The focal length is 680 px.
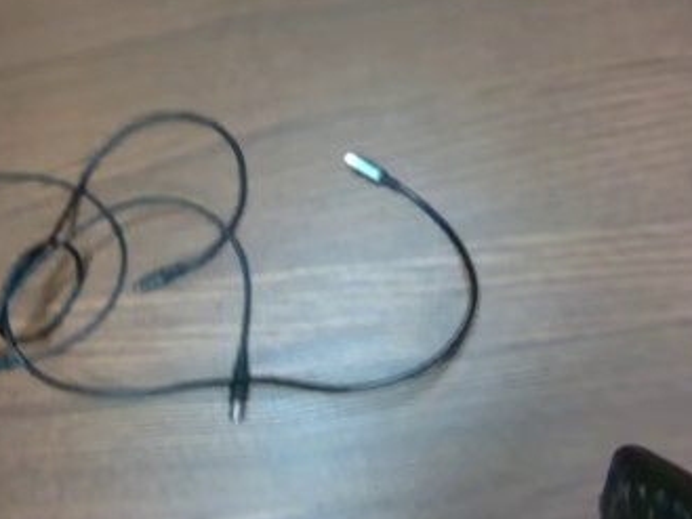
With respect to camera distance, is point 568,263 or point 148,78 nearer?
point 568,263

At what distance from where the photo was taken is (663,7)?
1.740 feet

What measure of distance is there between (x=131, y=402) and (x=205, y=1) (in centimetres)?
33.0

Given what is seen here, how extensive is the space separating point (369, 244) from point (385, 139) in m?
0.083

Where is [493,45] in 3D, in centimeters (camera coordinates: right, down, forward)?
(11.2, -16.5, 53.1)

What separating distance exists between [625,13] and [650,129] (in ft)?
0.311

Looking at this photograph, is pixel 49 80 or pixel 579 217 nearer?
pixel 579 217

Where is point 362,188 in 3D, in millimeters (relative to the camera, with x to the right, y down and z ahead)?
(11, -54, 513)

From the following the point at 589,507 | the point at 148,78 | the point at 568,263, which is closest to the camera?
the point at 589,507

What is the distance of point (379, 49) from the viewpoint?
53.5 centimetres

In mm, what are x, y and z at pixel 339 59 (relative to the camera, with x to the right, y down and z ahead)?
(-6, -158, 535)

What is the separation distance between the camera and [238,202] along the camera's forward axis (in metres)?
0.515

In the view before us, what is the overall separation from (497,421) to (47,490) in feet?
1.052

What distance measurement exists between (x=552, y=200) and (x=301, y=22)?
0.785 feet

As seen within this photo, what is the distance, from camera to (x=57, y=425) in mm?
487

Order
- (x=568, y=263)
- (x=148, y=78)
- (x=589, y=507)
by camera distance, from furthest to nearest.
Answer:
(x=148, y=78)
(x=568, y=263)
(x=589, y=507)

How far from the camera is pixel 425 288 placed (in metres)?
0.495

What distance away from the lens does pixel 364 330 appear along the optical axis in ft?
1.612

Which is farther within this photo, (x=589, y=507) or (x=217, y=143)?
(x=217, y=143)

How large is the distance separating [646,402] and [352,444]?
0.195 metres

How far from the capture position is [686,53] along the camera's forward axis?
522mm

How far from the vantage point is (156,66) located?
0.543 metres

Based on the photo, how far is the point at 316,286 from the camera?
1.638 ft
